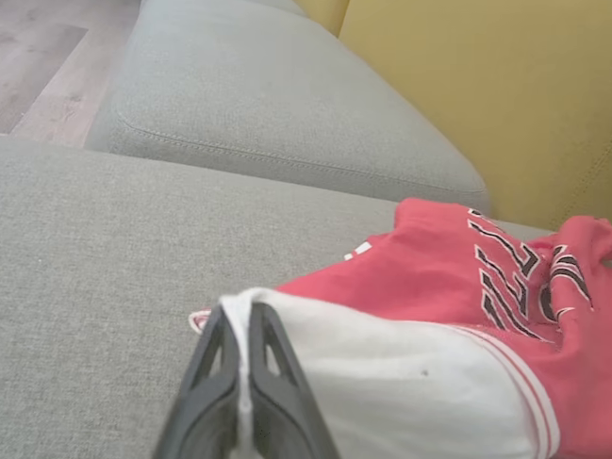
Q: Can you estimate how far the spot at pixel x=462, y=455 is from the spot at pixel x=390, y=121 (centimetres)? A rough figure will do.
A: 63 centimetres.
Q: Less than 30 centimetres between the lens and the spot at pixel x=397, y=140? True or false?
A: False.
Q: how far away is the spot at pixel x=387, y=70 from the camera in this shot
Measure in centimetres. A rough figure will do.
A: 117 centimetres.
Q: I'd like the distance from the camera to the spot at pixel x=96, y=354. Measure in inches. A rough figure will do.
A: 7 inches.
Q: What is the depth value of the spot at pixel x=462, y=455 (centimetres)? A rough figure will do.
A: 14 centimetres.
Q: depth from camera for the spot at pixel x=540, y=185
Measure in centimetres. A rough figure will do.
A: 69 centimetres.
